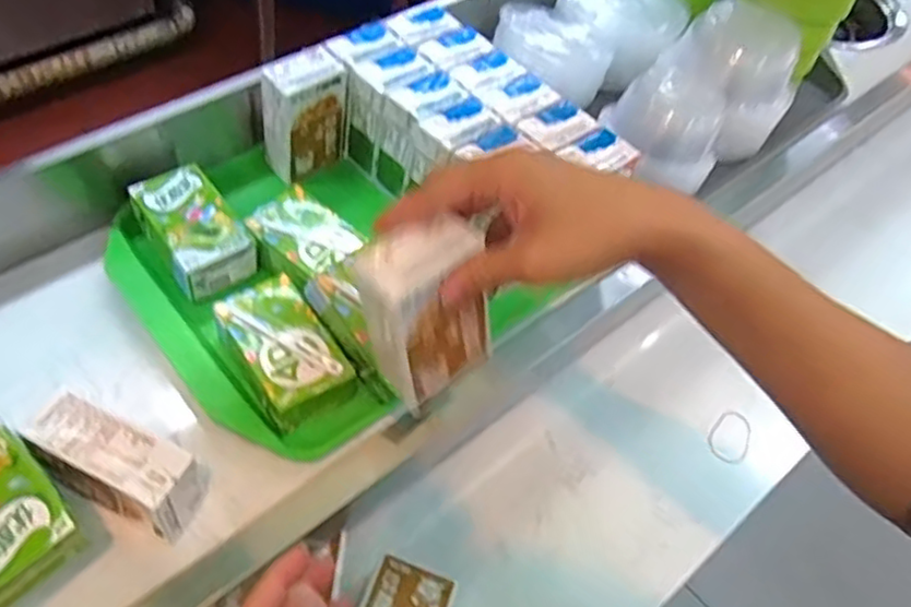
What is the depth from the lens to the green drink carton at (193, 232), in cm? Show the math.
Opposite edges: (160, 174), (231, 287)
Physical size parallel to the image plane ≈ 11.4 cm
Size in pixels = sqrt((231 - 160)^2 + (287 - 174)^2) = 133 px
Focal length ≈ 710 px
Depth = focal length * physical size / size in pixels = 710 * 11.4 / 133 = 60.9 cm
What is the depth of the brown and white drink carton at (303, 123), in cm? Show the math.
Opposite edges: (303, 50), (309, 173)
Physical size parallel to the image plane ≈ 11.3 cm
Size in pixels = sqrt((309 - 303)^2 + (173 - 50)^2) = 123 px
Depth = focal length * physical size / size in pixels = 710 * 11.3 / 123 = 65.2 cm
